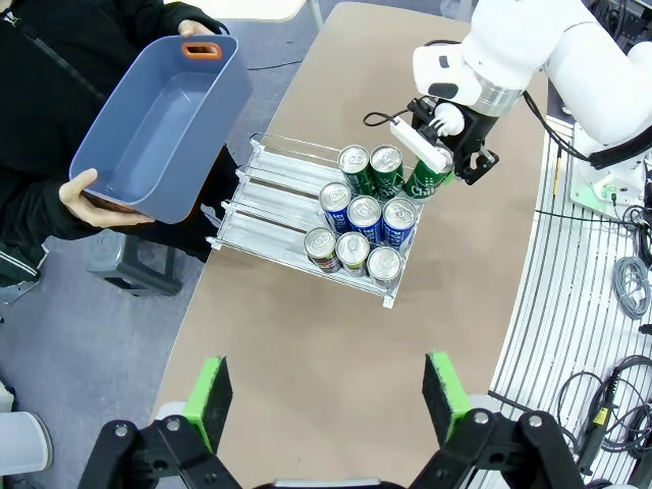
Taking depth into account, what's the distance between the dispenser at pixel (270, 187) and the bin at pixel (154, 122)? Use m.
0.274
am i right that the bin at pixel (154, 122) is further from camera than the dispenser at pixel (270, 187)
nope
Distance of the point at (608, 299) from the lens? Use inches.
27.2
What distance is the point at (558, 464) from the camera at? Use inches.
2.8
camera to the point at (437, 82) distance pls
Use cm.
34.9
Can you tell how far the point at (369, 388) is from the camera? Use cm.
61.4
